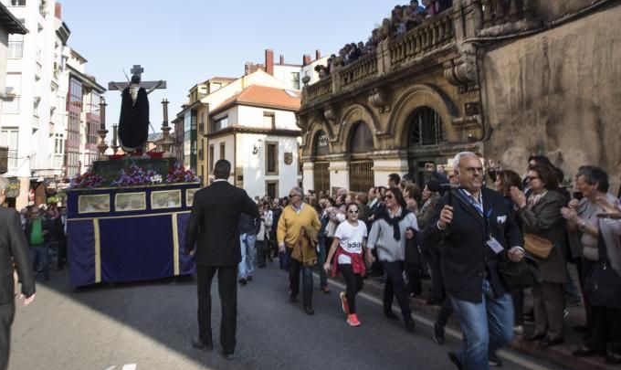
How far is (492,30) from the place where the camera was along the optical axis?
8880mm

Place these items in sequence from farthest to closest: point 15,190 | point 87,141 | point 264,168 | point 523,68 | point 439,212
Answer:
1. point 87,141
2. point 264,168
3. point 15,190
4. point 523,68
5. point 439,212

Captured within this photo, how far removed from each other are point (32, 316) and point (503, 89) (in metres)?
9.53

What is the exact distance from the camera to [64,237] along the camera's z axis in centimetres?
1099

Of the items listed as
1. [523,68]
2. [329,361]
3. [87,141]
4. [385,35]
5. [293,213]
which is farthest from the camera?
[87,141]

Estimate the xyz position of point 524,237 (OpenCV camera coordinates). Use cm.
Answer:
(234, 56, 495)

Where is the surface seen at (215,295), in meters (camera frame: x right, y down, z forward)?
(-1.62, 1.84, 6.83)

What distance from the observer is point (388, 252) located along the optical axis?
5.81m

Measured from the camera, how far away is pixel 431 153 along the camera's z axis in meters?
11.1

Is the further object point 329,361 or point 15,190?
point 15,190

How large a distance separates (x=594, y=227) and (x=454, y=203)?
1837mm

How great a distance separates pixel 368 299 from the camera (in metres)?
7.33

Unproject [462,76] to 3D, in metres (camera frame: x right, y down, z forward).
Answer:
(3.22, -2.36, 9.32)

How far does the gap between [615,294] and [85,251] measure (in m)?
7.91

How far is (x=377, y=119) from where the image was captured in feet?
41.6

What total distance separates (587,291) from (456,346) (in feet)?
4.62

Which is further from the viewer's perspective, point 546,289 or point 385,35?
point 385,35

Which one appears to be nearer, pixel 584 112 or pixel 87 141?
pixel 584 112

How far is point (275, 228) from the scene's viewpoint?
11.8m

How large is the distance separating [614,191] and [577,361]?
4.03 meters

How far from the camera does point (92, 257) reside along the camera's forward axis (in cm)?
765

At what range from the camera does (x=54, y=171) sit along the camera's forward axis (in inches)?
1226

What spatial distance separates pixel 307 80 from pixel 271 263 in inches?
321
